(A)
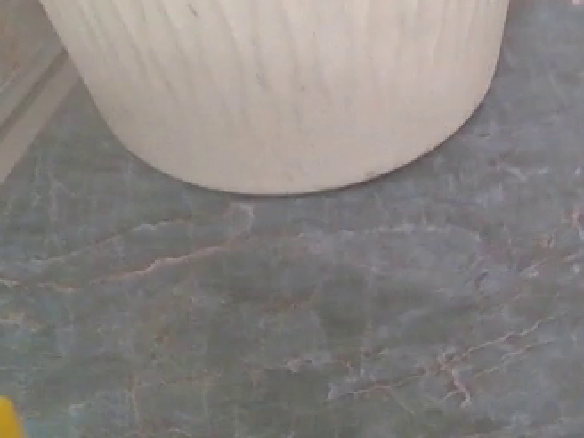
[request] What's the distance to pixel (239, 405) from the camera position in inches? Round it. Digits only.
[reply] 10
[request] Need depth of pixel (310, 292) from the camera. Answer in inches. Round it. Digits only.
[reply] 11
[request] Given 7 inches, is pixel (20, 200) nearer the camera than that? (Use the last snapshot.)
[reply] nope
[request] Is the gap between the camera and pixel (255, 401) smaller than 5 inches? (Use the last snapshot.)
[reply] nope
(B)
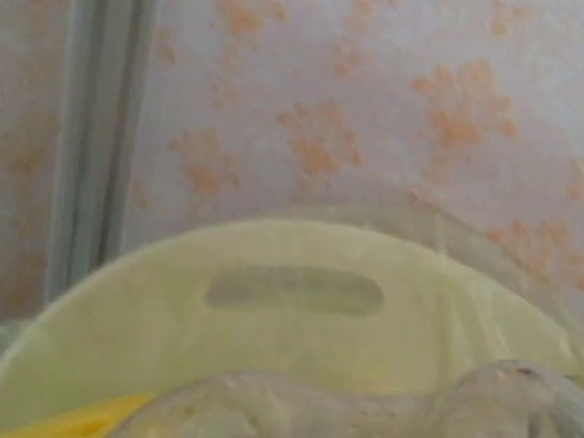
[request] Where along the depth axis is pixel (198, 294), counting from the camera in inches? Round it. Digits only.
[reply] 13
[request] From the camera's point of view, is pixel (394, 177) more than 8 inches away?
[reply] yep
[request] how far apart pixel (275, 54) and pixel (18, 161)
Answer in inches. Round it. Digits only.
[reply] 7
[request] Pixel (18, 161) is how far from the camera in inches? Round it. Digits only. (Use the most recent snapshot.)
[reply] 18
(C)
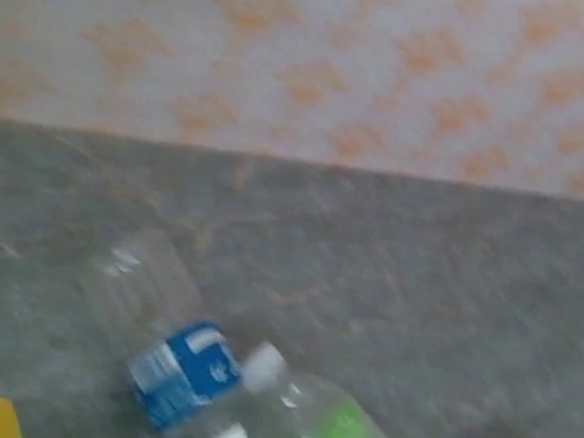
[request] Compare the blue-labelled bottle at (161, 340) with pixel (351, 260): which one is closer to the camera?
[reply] blue-labelled bottle at (161, 340)
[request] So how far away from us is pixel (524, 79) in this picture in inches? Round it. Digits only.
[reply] 22
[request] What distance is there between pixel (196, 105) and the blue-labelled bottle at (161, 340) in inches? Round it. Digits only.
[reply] 8
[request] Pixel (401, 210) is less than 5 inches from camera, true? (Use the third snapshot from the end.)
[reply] nope
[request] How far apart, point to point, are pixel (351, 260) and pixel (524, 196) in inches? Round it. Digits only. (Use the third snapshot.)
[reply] 9
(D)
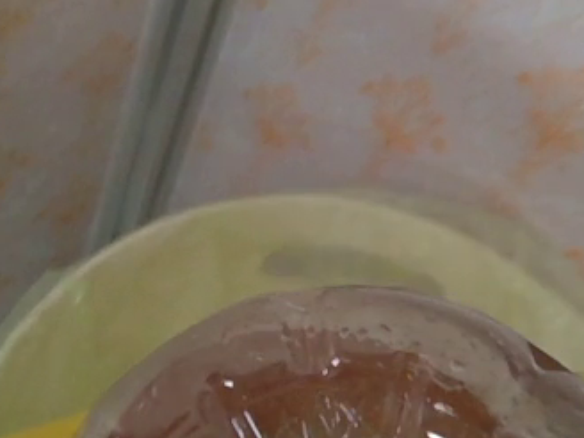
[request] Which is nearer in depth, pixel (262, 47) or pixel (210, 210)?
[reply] pixel (210, 210)
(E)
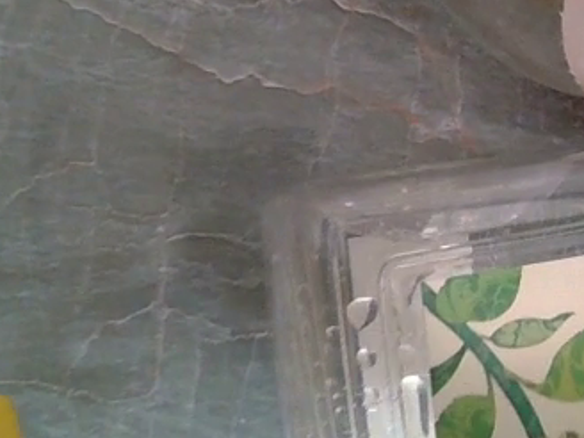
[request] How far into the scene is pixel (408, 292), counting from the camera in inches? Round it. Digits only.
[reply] 3
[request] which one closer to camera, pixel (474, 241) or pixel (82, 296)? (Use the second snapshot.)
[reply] pixel (82, 296)
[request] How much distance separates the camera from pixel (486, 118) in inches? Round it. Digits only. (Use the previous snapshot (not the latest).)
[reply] 14
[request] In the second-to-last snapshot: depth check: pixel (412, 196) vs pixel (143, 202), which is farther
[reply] pixel (143, 202)
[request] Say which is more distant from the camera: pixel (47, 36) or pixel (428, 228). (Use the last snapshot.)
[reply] pixel (47, 36)
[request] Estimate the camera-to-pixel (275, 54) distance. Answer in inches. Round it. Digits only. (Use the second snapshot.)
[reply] 16
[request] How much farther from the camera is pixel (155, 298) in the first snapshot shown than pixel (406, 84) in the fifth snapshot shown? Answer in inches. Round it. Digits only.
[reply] 6
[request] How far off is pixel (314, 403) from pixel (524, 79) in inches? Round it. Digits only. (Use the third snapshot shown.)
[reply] 12
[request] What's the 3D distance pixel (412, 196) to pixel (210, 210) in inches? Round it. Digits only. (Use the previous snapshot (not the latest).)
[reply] 7
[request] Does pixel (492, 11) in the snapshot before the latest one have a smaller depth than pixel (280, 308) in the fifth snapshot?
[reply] nope
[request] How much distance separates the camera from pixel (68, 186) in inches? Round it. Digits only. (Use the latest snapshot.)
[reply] 5
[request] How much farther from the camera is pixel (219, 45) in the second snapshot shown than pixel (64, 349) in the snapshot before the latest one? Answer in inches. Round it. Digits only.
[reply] 7
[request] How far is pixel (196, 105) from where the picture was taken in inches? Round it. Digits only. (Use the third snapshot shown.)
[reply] 22
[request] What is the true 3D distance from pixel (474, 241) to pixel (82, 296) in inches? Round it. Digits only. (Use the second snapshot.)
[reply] 9
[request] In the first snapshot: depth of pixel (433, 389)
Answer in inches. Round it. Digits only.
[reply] 10
